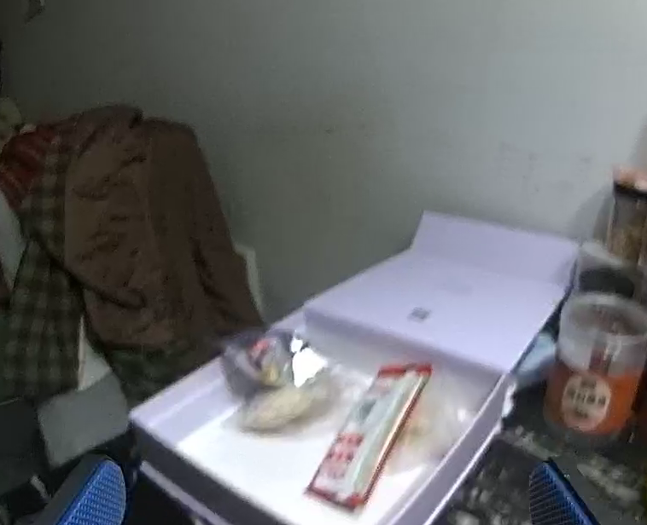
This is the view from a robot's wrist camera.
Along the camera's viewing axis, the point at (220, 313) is 1.02 m out.
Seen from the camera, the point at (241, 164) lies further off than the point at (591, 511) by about 0.95 m.
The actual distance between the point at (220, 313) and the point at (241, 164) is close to 0.30 m.
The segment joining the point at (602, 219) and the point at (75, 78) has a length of 1.62 m.
